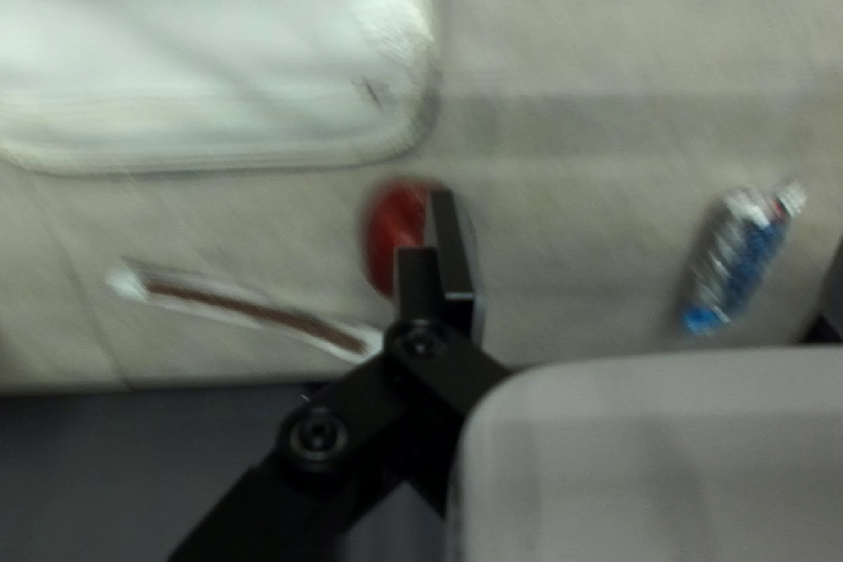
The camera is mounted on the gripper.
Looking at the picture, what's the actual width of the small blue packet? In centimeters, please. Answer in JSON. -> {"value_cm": 4.7}
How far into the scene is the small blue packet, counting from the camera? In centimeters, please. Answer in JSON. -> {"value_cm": 48.1}
